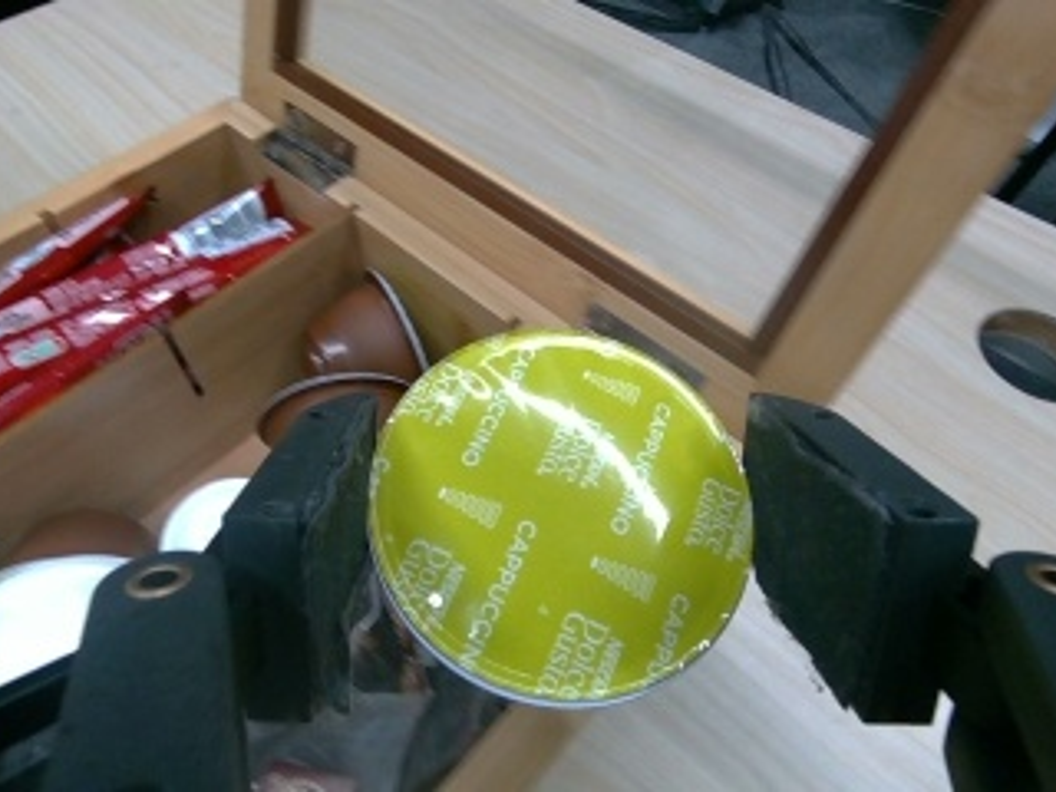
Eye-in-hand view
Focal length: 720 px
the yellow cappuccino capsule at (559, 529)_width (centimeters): 4.5
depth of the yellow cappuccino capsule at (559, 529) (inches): 3.2
